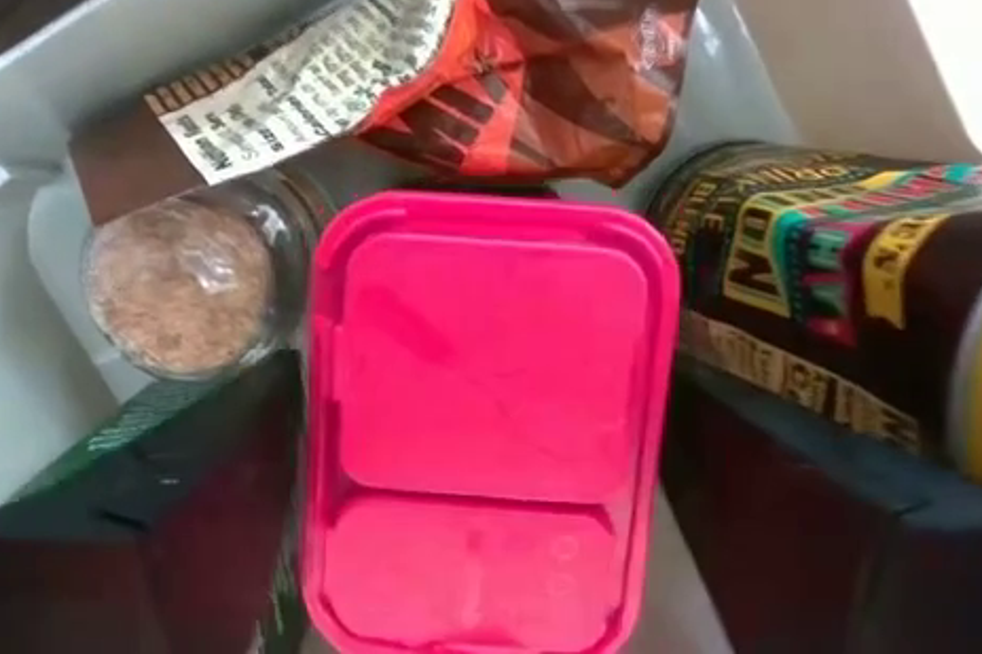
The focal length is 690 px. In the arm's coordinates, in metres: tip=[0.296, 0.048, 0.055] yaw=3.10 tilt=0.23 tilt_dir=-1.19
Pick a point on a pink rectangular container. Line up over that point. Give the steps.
Pink rectangular container: at (498, 301)
Spot straight below the gripper: (485, 382)
Error right in the image: about 0.001 m
Error up in the image: about 0.018 m
Image right, in the arm's axes = (cos(yaw), sin(yaw)) = (cos(3.10), sin(3.10)) = (-0.999, 0.042)
Image up, in the arm's axes = (-sin(yaw), cos(yaw)) = (-0.042, -0.999)
Move = error right * image right + error up * image up = 0.001 * (-0.999, 0.042) + 0.018 * (-0.042, -0.999) = (-0.002, -0.018) m
New position = tip + move = (0.296, 0.048) + (-0.002, -0.018) = (0.294, 0.030) m
Length of the move = sqrt((-0.002)^2 + (-0.018)^2) = 0.018 m
Already lined up (within 0.02 m)? 0.018 < 0.02, so yes
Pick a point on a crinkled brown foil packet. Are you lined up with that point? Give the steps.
Crinkled brown foil packet: at (498, 68)
Spot straight below the gripper: (485, 382)
Error right in the image: about 0.001 m
Error up in the image: about 0.051 m
Image right, in the arm's axes = (cos(yaw), sin(yaw)) = (cos(3.10), sin(3.10)) = (-0.999, 0.042)
Image up, in the arm's axes = (-sin(yaw), cos(yaw)) = (-0.042, -0.999)
Move = error right * image right + error up * image up = 0.001 * (-0.999, 0.042) + 0.051 * (-0.042, -0.999) = (-0.003, -0.051) m
New position = tip + move = (0.296, 0.048) + (-0.003, -0.051) = (0.293, -0.003) m
Length of the move = sqrt((-0.003)^2 + (-0.051)^2) = 0.051 m
Lined up (within 0.02 m)? 0.051 >= 0.02, so no
